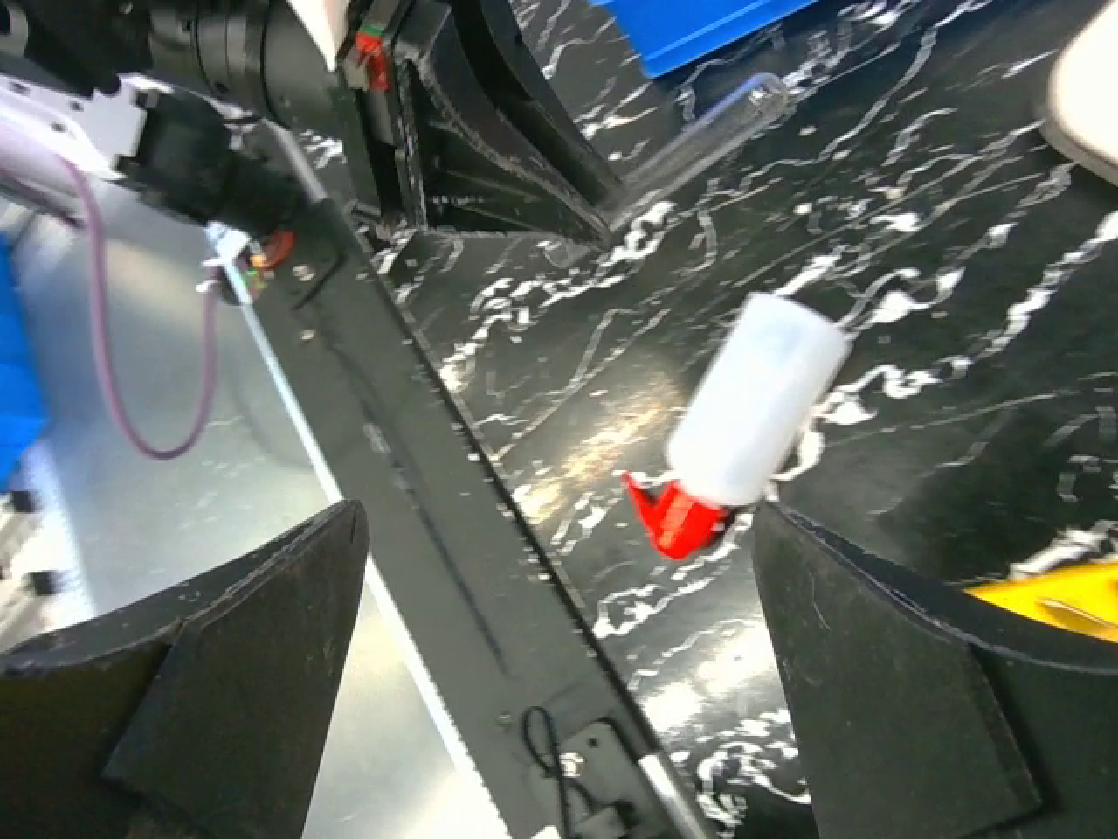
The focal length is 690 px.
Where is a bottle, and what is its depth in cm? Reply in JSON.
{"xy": [781, 353], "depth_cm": 34.5}
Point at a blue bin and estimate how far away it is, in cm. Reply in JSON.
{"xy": [673, 34], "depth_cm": 41.8}
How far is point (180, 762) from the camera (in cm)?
7.7
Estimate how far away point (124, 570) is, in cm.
66.7
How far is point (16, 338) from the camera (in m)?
0.80
